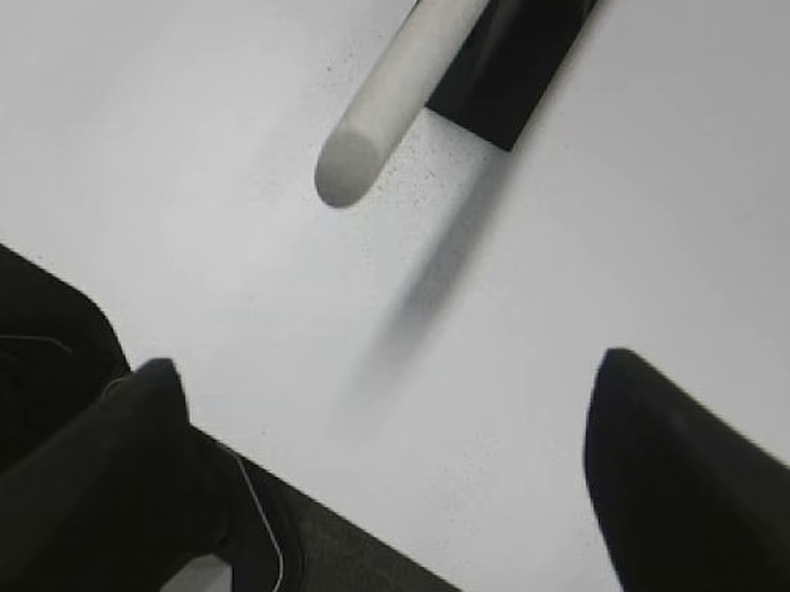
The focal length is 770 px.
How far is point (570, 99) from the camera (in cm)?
37.8
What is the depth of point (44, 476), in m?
0.08
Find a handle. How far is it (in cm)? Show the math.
Pixel: (421, 52)
Edges: (397, 33), (448, 67)
Apparent size = √((448 − 397)² + (67 − 33)²) = 61 px
Physical size ≈ 1.8 cm
Depth = focal length × physical size ÷ apparent size = 770 × 1.8 ÷ 61 = 22.7 cm
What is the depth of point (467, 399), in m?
0.35
